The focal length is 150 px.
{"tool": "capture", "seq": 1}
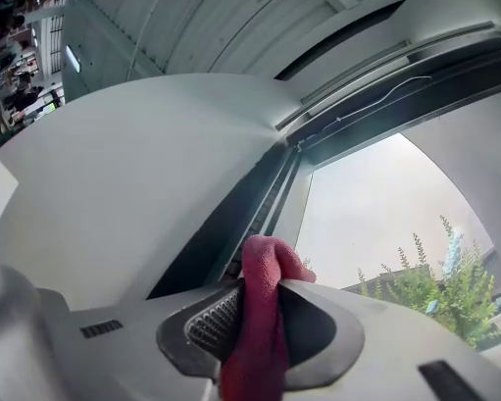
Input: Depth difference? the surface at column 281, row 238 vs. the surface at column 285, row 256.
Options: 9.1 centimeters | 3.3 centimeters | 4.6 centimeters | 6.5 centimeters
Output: 9.1 centimeters
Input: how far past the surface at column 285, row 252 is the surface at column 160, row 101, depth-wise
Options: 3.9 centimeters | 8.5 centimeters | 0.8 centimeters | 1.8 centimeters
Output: 8.5 centimeters
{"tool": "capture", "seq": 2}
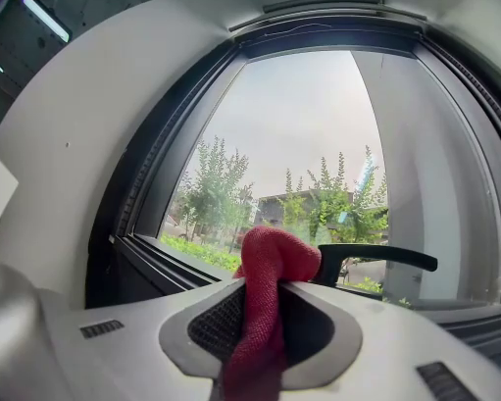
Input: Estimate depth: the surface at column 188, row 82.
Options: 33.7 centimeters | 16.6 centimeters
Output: 33.7 centimeters
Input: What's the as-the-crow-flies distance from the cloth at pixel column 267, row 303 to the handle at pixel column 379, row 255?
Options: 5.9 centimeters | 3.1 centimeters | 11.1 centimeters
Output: 11.1 centimeters
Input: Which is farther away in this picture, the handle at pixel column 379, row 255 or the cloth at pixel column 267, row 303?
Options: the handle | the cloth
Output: the handle
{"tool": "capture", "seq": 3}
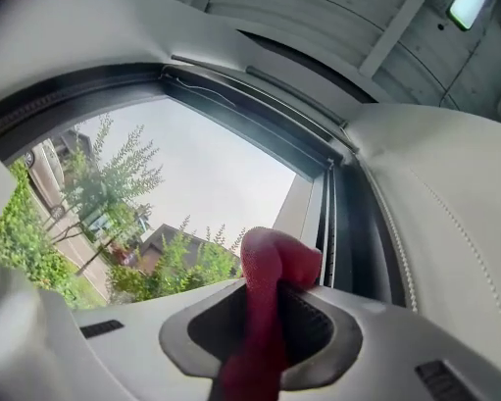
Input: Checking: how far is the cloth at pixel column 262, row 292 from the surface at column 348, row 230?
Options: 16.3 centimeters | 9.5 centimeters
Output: 16.3 centimeters
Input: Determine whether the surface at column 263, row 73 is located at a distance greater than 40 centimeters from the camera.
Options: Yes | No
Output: Yes
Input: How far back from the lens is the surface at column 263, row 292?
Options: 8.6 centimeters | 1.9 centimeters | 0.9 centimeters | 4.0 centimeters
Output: 8.6 centimeters
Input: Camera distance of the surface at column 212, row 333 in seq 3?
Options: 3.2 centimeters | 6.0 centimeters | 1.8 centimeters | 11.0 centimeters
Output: 6.0 centimeters
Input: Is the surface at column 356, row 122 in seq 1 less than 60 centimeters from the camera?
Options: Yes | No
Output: Yes
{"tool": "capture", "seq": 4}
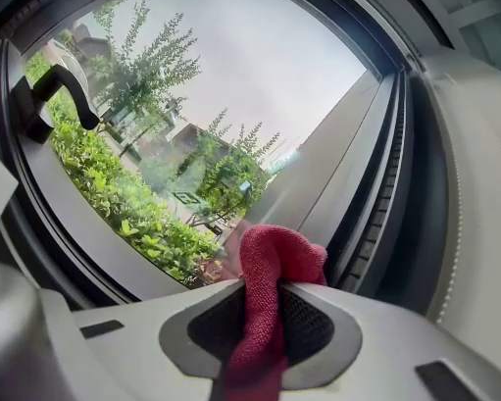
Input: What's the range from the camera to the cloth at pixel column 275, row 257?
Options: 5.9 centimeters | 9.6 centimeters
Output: 9.6 centimeters
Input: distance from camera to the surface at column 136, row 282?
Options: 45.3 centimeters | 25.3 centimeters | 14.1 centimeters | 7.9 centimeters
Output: 7.9 centimeters
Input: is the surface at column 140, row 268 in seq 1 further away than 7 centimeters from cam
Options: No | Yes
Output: Yes
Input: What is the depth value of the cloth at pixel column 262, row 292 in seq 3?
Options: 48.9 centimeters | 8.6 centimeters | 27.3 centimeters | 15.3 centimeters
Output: 8.6 centimeters
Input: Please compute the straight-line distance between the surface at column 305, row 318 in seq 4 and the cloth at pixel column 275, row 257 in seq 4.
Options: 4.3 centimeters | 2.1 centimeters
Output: 4.3 centimeters
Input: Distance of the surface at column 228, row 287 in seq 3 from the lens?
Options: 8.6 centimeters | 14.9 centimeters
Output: 8.6 centimeters
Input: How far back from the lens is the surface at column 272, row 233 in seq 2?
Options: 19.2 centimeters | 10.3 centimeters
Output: 10.3 centimeters
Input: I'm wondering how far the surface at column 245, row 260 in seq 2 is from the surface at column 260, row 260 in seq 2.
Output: 1.1 centimeters
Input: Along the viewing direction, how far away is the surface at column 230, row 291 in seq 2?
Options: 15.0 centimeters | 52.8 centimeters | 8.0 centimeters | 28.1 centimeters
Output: 8.0 centimeters
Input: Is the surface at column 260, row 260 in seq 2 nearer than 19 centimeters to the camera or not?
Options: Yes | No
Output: Yes
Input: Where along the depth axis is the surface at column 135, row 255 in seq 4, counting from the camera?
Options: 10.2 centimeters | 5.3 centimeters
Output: 10.2 centimeters
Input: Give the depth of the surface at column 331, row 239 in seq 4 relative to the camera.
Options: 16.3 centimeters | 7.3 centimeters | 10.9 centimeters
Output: 10.9 centimeters
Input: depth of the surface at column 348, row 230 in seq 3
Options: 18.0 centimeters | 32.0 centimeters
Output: 18.0 centimeters
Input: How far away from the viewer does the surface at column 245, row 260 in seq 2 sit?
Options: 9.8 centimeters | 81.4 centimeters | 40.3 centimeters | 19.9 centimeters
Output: 9.8 centimeters
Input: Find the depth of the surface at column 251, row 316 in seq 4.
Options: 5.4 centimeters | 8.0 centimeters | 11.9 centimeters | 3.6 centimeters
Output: 8.0 centimeters
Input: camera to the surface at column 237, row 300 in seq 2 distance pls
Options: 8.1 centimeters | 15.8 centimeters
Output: 8.1 centimeters
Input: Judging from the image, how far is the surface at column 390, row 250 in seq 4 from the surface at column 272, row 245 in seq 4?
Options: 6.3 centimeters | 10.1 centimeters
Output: 10.1 centimeters
